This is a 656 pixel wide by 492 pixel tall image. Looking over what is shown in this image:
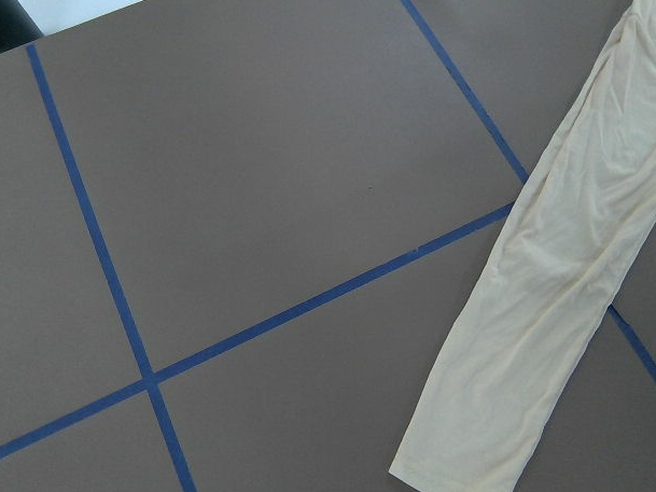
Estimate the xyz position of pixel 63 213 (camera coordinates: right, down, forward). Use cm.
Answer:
(-25.8, -3.1, 48.9)

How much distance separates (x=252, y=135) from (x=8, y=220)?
0.251 m

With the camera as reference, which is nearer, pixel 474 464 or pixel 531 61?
pixel 474 464

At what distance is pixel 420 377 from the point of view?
0.439 m

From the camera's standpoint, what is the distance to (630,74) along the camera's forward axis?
1.743 feet

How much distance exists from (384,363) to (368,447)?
71 millimetres

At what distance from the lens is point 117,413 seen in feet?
1.413

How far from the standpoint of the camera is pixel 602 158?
19.69 inches

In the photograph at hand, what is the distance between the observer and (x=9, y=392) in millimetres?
437

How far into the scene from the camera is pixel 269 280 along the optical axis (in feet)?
1.532

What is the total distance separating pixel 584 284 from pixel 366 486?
0.871 ft

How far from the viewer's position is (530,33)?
1.815ft

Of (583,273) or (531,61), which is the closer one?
(583,273)

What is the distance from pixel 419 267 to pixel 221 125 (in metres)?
0.249

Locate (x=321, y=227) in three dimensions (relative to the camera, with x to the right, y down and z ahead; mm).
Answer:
(-6, -18, 483)

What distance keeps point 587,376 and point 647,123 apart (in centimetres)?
27.3

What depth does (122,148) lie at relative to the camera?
512 millimetres

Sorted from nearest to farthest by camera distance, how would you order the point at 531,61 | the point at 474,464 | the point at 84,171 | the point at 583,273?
the point at 474,464
the point at 583,273
the point at 84,171
the point at 531,61

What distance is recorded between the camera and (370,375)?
1.442 feet

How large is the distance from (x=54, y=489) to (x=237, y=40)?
1.534 feet

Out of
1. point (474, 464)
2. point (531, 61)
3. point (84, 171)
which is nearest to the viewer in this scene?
point (474, 464)

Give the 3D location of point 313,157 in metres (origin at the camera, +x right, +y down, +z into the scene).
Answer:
(-0.014, -0.089, 0.507)
